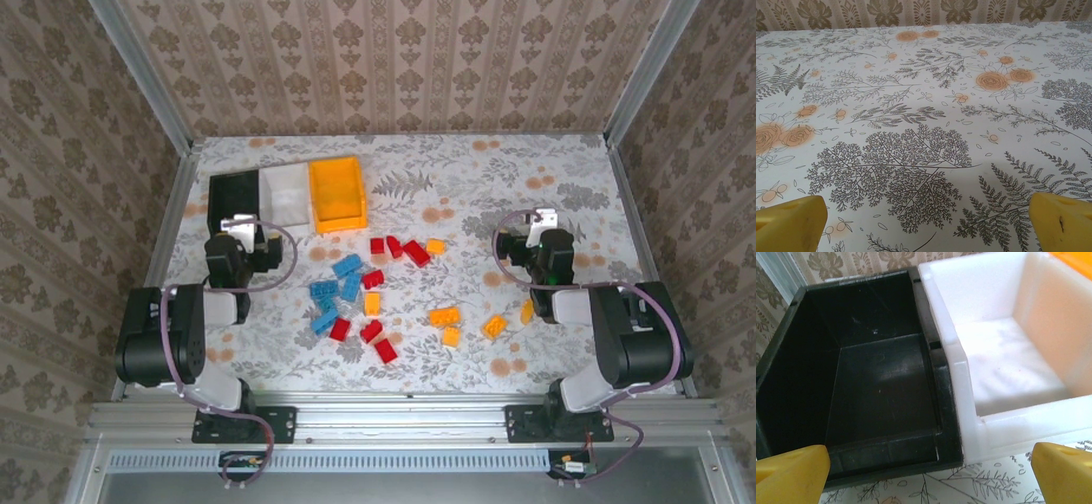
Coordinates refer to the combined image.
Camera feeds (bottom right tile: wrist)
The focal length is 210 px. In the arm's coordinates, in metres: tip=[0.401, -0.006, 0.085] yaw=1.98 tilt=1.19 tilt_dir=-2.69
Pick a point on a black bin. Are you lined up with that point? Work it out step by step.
Black bin: pixel (877, 388)
Spot straight below the gripper: (939, 491)
Offset right in the image ~ -0.060 m
Offset up in the image ~ 0.096 m
Image right, in the arm's axes = (cos(yaw), sin(yaw)) = (cos(1.98), sin(1.98)) = (-0.398, 0.917)
Image up, in the arm's axes = (-sin(yaw), cos(yaw)) = (-0.917, -0.398)
Move = offset right * image right + offset up * image up = -0.060 * (-0.398, 0.917) + 0.096 * (-0.917, -0.398) = (-0.064, -0.093) m
Goal = tip + move = (0.401, -0.006) + (-0.064, -0.093) = (0.337, -0.099) m
Length of the move = sqrt((-0.064)**2 + (-0.093)**2) = 0.113 m
Lined up (within 0.02 m)? 0.113 >= 0.02, so no
